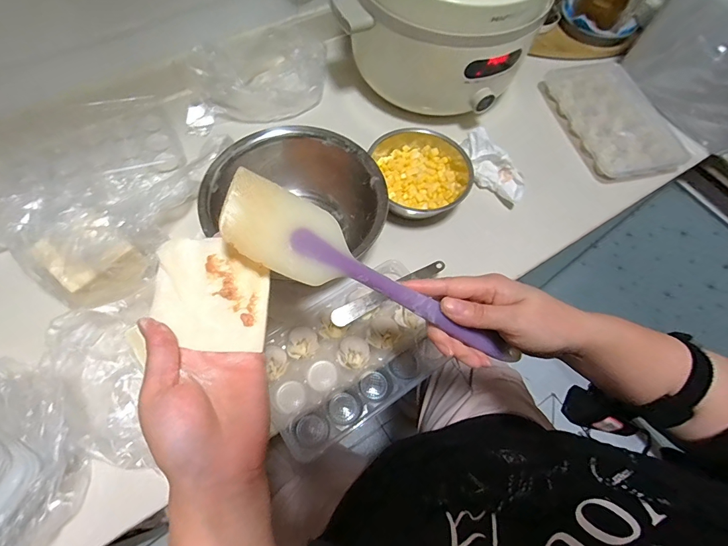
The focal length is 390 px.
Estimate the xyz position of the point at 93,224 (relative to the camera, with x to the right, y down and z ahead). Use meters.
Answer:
(-0.290, -0.051, 0.398)

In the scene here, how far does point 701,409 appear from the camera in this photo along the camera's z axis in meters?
0.336

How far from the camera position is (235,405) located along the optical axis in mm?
233

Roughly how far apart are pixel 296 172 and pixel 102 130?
0.985 feet

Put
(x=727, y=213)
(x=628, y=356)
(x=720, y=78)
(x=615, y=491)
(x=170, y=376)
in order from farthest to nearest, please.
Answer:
(x=727, y=213)
(x=720, y=78)
(x=628, y=356)
(x=615, y=491)
(x=170, y=376)

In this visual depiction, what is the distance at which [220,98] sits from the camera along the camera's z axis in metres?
0.572

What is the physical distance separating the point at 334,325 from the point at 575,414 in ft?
0.841

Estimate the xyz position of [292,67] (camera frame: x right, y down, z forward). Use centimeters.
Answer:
(-12.3, -34.2, 65.4)

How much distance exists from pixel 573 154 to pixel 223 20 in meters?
0.580

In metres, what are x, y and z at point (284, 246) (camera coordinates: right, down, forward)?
(-0.054, -0.017, 0.253)

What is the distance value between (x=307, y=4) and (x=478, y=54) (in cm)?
30.2

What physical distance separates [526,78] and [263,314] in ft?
2.089

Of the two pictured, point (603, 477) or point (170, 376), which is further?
point (603, 477)

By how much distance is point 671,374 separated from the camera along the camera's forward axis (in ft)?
1.057

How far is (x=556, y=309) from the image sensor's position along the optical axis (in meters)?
0.303

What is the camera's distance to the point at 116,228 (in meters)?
0.408

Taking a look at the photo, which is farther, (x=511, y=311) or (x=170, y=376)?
(x=511, y=311)

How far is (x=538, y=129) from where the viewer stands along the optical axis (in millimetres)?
649

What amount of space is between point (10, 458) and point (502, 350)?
1.427 feet

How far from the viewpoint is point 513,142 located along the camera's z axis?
0.663m

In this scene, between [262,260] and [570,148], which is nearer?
[262,260]

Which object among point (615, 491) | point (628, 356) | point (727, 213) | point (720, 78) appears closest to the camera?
point (615, 491)

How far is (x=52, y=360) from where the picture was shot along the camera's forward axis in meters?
0.383
